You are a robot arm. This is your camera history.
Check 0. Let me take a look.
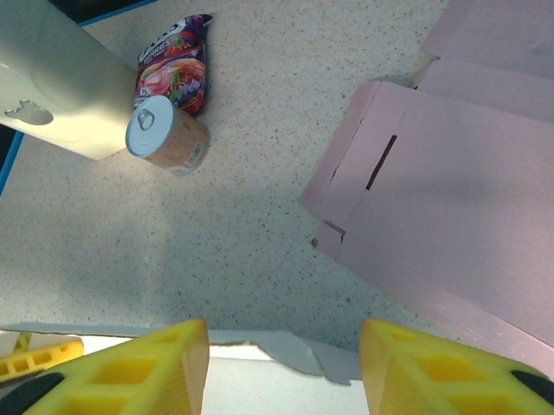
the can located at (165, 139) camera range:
359 millimetres
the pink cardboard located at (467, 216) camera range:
241 millimetres
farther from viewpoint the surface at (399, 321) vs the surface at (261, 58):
the surface at (261, 58)
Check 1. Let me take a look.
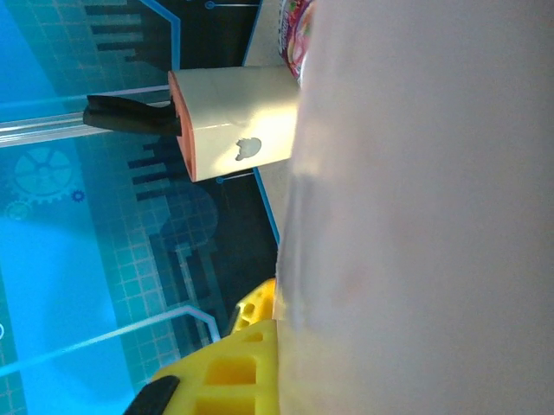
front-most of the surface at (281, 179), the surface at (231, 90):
the surface at (231, 90)
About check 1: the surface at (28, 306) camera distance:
706 millimetres
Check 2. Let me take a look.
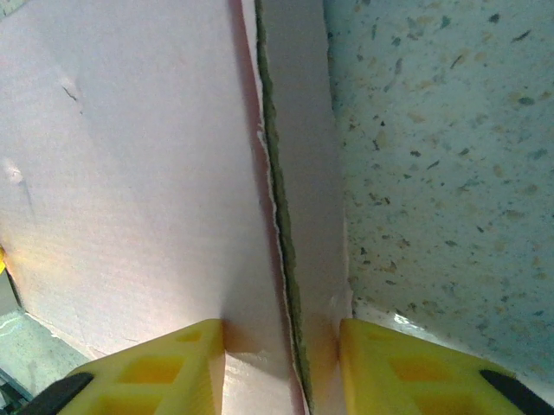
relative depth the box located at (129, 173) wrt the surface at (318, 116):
22 millimetres
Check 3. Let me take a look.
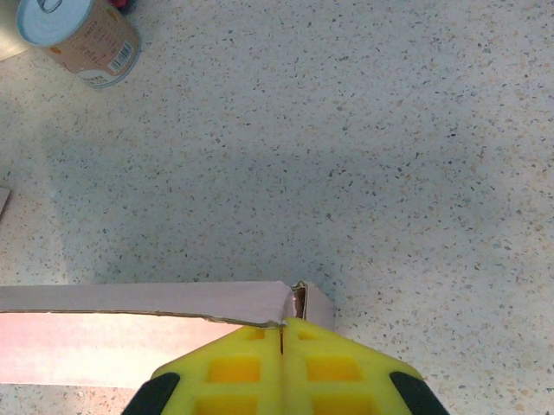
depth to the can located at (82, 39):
273 millimetres
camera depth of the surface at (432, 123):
239 millimetres
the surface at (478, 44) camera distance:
244 millimetres
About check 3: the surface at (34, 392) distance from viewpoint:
268 millimetres
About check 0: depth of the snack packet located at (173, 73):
426 millimetres
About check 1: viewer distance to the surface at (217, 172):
519 millimetres
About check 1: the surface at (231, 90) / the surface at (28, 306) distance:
633 millimetres
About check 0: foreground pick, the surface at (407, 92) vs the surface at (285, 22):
the surface at (407, 92)
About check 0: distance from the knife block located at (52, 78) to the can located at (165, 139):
150 millimetres
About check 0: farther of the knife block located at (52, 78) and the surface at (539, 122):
the knife block located at (52, 78)
